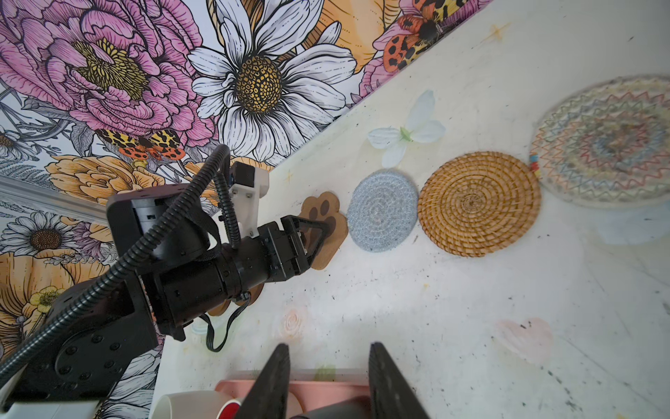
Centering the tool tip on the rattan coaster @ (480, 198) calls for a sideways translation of 15.7cm to the right.
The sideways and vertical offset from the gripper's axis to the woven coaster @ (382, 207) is 7.6cm to the right and 3.7cm down.
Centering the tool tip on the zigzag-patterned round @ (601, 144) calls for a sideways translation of 22.5cm to the right.
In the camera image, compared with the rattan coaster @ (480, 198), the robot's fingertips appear lower.
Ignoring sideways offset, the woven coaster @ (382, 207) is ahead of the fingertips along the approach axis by 22.3cm.
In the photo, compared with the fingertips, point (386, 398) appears lower.
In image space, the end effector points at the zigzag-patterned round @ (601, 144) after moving up.
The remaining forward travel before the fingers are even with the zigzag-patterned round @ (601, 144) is 13.4cm.
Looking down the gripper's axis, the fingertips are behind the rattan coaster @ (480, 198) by 15.9cm.
